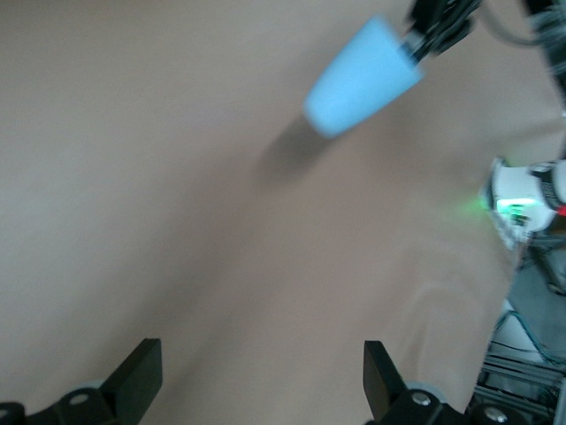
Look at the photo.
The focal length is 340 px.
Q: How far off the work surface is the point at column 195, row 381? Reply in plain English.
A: It's 0.0 inches up.
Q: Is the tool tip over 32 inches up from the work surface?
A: no
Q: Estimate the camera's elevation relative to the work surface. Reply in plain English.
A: It's 18.8 inches up.
